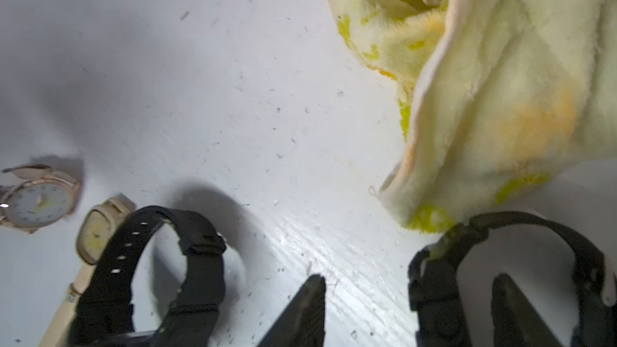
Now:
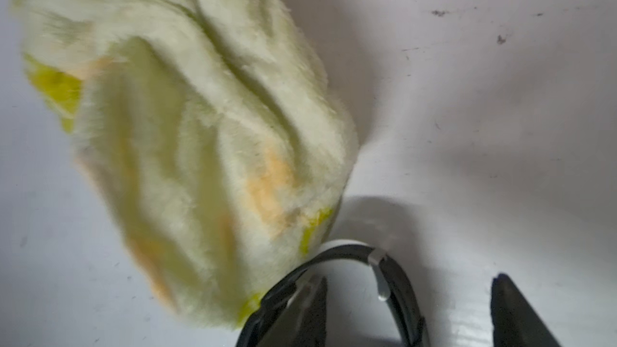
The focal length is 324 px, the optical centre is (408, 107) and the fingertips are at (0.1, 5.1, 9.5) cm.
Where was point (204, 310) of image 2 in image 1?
[410, 197]
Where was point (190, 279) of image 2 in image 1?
[424, 162]
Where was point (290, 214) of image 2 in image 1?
[532, 161]
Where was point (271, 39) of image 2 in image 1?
out of view
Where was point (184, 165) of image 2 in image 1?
[490, 56]
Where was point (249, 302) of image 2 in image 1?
[428, 211]
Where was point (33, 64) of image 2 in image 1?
out of view
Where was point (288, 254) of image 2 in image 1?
[480, 191]
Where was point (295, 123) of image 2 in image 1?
[602, 82]
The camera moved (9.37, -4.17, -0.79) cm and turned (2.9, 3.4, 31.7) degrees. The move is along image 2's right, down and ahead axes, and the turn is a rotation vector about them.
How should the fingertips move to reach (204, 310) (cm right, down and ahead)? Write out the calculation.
Match in image 1: (410, 197)
Lens distortion: small
Without the rotation = (410, 197) rotated by (-2.9, -3.4, -31.7) degrees = (444, 204)
Shift in x = 444 - 204 = 240 px
Pixels from centre = 444 - 408 = 36 px
Depth = (focal length * move right - pixels from centre * move ahead) / shift = (324 * 9.37 - 36 * (-0.79)) / 240 = (3035.88 - (-28.44)) / 240 = 3064.32 / 240 = 12.8 cm
Right of the camera ≈ -8.1 cm
Down from the camera ≈ 7.5 cm
Offset = (right, down, depth) - fingertips = (-8.1, 7.5, 12.8) - (0.1, 5.1, 9.5) = (-8.2, 2.4, 3.3) cm
Is that point where the fingertips would close? no
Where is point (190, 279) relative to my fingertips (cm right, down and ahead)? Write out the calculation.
Match in image 1: (424, 162)
Lens distortion: small
Without the rotation = (424, 162) rotated by (-2.9, -3.4, -31.7) degrees = (437, 166)
Shift in x = 437 - 190 = 247 px
Pixels from centre = 437 - 408 = 29 px
Depth = (focal length * move right - pixels from centre * move ahead) / shift = (324 * 9.37 - 29 * (-0.79)) / 247 = (3035.88 - (-22.91)) / 247 = 3058.79 / 247 = 12.4 cm
Right of the camera ≈ -8.4 cm
Down from the camera ≈ 6.2 cm
Offset = (right, down, depth) - fingertips = (-8.4, 6.2, 12.4) - (0.1, 5.1, 9.5) = (-8.5, 1.1, 2.9) cm
Is that point where the fingertips would close? no
